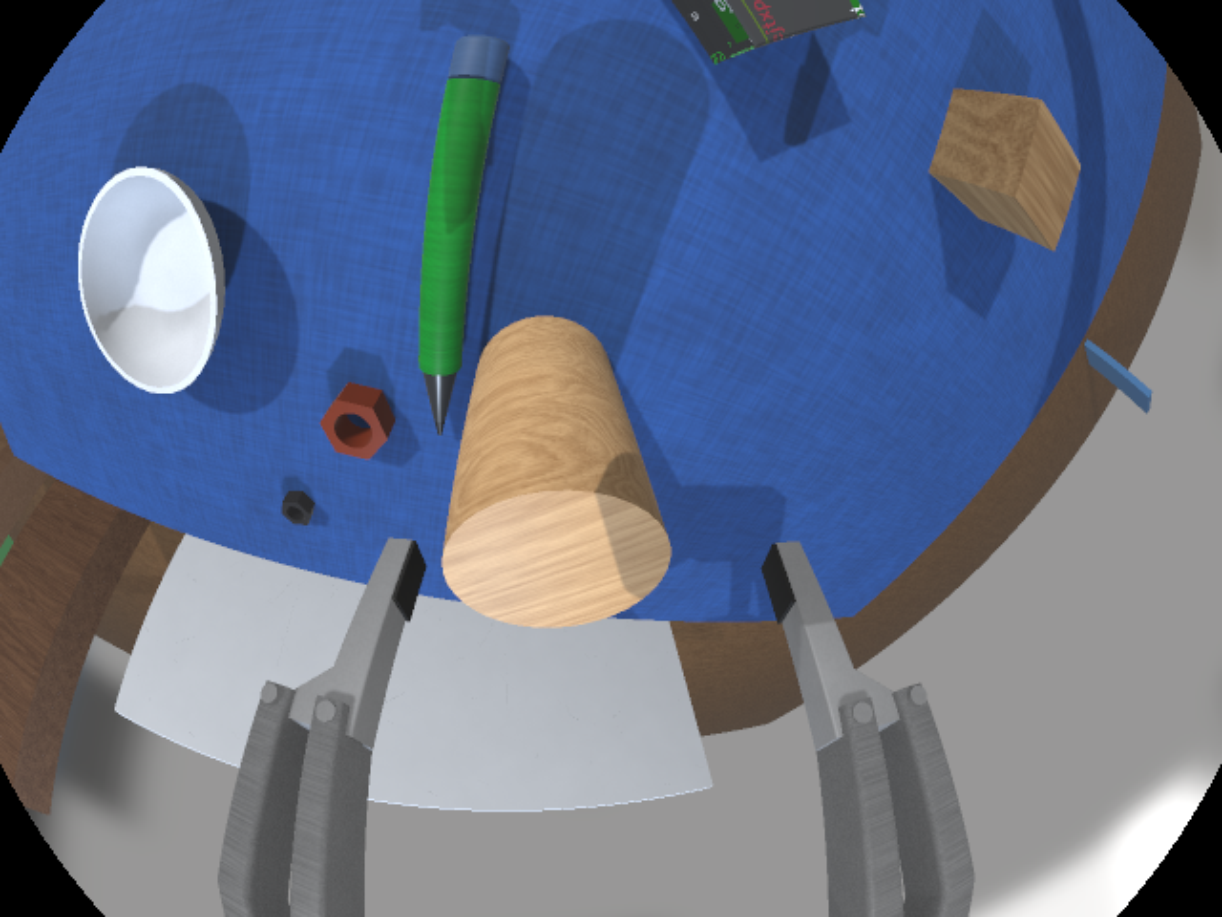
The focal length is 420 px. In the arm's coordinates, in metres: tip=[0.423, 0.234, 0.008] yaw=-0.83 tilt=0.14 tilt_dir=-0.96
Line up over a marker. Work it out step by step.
Marker: pixel (455, 211)
Going straight down, the gripper lands at: (567, 385)
Gap right in the image ~ -0.033 m
Gap up in the image ~ 0.071 m
Image right, in the arm's axes = (cos(yaw), sin(yaw)) = (cos(-0.83), sin(-0.83)) = (0.675, -0.738)
Image up, in the arm's axes = (-sin(yaw), cos(yaw)) = (0.738, 0.675)
Move = gap right * image right + gap up * image up = -0.033 * (0.675, -0.738) + 0.071 * (0.738, 0.675) = (0.030, 0.072) m
Target = tip + move = (0.423, 0.234) + (0.030, 0.072) = (0.453, 0.306) m
Distance to move = sqrt(0.030**2 + 0.072**2) = 0.078 m
Already lined up (within 0.02 m)? 0.078 >= 0.02, so no
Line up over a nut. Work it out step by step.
Nut: pixel (348, 430)
Going straight down, the gripper lands at: (567, 385)
Gap right in the image ~ -0.092 m
Gap up in the image ~ -0.008 m
Image right, in the arm's axes = (cos(yaw), sin(yaw)) = (cos(-0.83), sin(-0.83)) = (0.675, -0.738)
Image up, in the arm's axes = (-sin(yaw), cos(yaw)) = (0.738, 0.675)
Move = gap right * image right + gap up * image up = -0.092 * (0.675, -0.738) + (-0.008) * (0.738, 0.675) = (-0.068, 0.062) m
Target = tip + move = (0.423, 0.234) + (-0.068, 0.062) = (0.355, 0.296) m
Distance to move = sqrt((-0.068)**2 + 0.062**2) = 0.092 m
Already lined up (within 0.02 m)? 0.092 >= 0.02, so no
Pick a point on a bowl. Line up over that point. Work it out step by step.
Bowl: pixel (178, 287)
Going straight down, the gripper lands at: (567, 385)
Gap right in the image ~ -0.157 m
Gap up in the image ~ 0.069 m
Image right, in the arm's axes = (cos(yaw), sin(yaw)) = (cos(-0.83), sin(-0.83)) = (0.675, -0.738)
Image up, in the arm's axes = (-sin(yaw), cos(yaw)) = (0.738, 0.675)
Move = gap right * image right + gap up * image up = -0.157 * (0.675, -0.738) + 0.069 * (0.738, 0.675) = (-0.055, 0.162) m
Target = tip + move = (0.423, 0.234) + (-0.055, 0.162) = (0.368, 0.396) m
Distance to move = sqrt((-0.055)**2 + 0.162**2) = 0.171 m
Already lined up (within 0.02 m)? 0.171 >= 0.02, so no
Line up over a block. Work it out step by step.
Block: pixel (986, 180)
Going straight down, the gripper lands at: (567, 385)
Gap right in the image ~ 0.151 m
Gap up in the image ~ 0.111 m
Image right, in the arm's axes = (cos(yaw), sin(yaw)) = (cos(-0.83), sin(-0.83)) = (0.675, -0.738)
Image up, in the arm's axes = (-sin(yaw), cos(yaw)) = (0.738, 0.675)
Move = gap right * image right + gap up * image up = 0.151 * (0.675, -0.738) + 0.111 * (0.738, 0.675) = (0.184, -0.037) m
Target = tip + move = (0.423, 0.234) + (0.184, -0.037) = (0.607, 0.197) m
Distance to move = sqrt(0.184**2 + (-0.037)**2) = 0.188 m
Already lined up (within 0.02 m)? 0.188 >= 0.02, so no
